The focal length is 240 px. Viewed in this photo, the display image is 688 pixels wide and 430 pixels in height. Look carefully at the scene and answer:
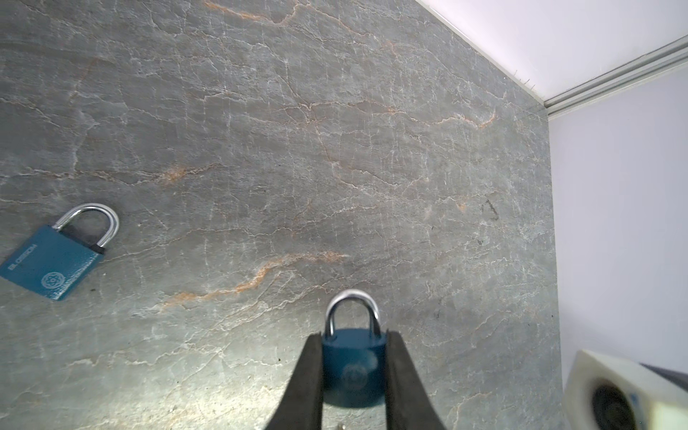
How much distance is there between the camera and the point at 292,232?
25.5 cm

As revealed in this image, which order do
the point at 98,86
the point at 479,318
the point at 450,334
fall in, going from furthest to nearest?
the point at 479,318
the point at 450,334
the point at 98,86

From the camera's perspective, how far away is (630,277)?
1.472ft

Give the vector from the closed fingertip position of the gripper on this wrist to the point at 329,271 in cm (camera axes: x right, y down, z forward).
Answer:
(-2.0, 1.1, 17.5)

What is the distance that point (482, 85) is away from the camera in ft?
1.522

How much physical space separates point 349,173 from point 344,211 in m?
0.044

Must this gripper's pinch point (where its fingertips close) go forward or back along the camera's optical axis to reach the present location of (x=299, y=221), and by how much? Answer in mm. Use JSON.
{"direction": "forward", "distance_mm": 166}

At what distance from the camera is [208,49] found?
238 mm

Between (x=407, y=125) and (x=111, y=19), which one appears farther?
(x=407, y=125)

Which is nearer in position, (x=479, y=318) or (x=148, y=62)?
(x=148, y=62)

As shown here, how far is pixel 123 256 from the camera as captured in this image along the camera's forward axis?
0.190 metres

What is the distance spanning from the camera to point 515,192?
1.551 ft

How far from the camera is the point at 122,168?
0.644 feet

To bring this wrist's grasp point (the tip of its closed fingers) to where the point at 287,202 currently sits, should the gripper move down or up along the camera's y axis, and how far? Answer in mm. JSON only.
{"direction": "up", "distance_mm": 60}

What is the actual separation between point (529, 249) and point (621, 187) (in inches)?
8.88

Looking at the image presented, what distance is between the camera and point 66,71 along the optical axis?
18.8 centimetres

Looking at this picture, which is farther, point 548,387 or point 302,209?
point 548,387

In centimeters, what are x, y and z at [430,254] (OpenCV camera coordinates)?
(11.8, 5.6, 34.5)

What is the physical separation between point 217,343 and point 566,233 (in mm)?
677

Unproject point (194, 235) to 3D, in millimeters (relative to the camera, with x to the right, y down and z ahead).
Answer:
(-136, 20, 213)

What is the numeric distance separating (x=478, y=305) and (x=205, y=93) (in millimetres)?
444

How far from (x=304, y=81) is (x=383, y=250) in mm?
214

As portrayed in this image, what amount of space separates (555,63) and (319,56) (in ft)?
1.791

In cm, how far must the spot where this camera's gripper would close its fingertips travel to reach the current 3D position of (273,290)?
16.4

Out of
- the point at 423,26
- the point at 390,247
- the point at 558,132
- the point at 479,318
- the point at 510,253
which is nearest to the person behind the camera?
the point at 390,247

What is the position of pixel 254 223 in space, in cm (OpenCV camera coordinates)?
(-9.2, 1.1, 23.8)

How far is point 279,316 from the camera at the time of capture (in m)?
0.239
